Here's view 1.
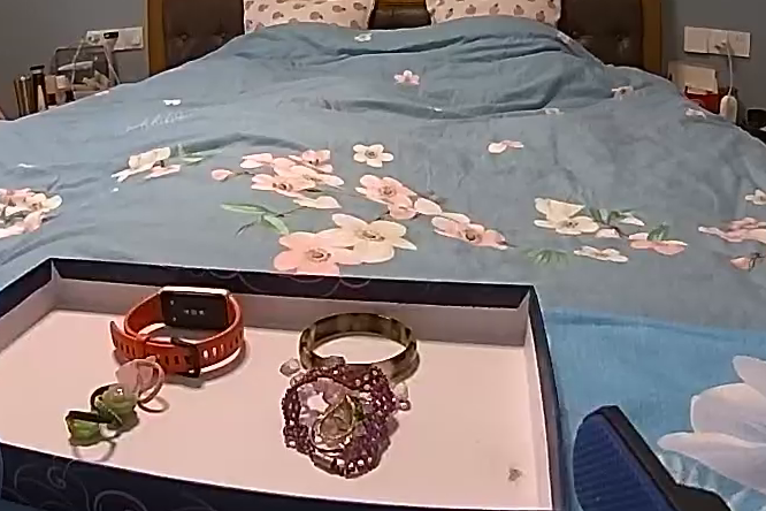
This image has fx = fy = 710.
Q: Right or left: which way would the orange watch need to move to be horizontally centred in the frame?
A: right
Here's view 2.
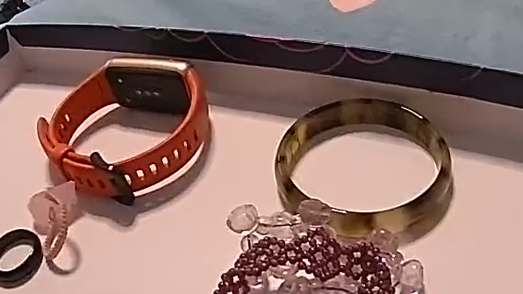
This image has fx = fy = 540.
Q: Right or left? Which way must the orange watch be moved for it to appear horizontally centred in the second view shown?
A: right
